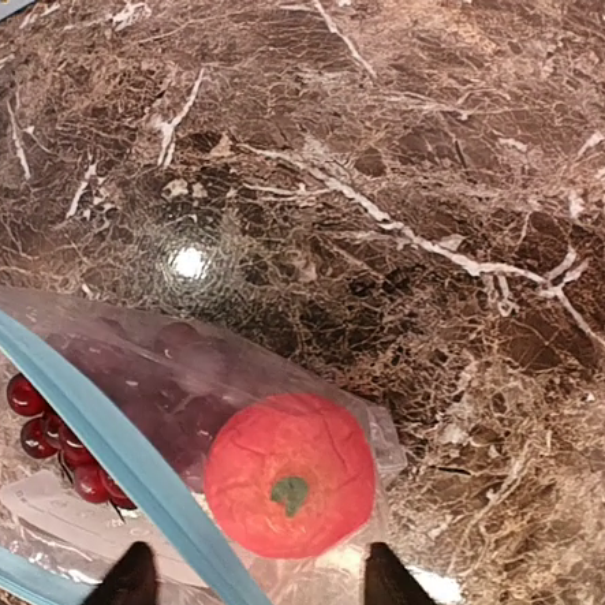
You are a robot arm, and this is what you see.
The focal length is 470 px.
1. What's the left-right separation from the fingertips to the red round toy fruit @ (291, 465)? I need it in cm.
1.0 centimetres right
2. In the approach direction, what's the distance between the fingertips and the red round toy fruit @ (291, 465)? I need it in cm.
approx. 4.8 centimetres
